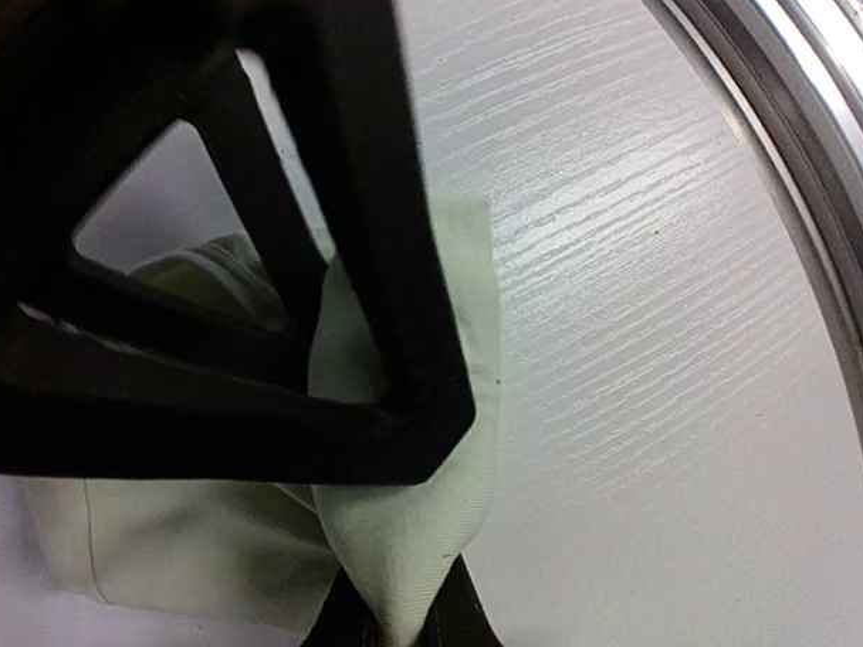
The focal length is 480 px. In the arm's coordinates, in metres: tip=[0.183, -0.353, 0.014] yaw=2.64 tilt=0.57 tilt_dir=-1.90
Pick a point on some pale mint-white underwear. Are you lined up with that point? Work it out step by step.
Pale mint-white underwear: pixel (418, 528)
Spot straight below the gripper: (405, 530)
Error right in the image: about 0.005 m
Error up in the image: about 0.013 m
Image right, in the arm's axes = (cos(yaw), sin(yaw)) = (cos(2.64), sin(2.64)) = (-0.877, 0.481)
Image up, in the arm's axes = (-sin(yaw), cos(yaw)) = (-0.481, -0.877)
Move = error right * image right + error up * image up = 0.005 * (-0.877, 0.481) + 0.013 * (-0.481, -0.877) = (-0.011, -0.009) m
Target = tip + move = (0.183, -0.353) + (-0.011, -0.009) = (0.172, -0.362) m
Length of the move = sqrt((-0.011)^2 + (-0.009)^2) = 0.014 m
Lined up (within 0.02 m)? 0.014 < 0.02, so yes
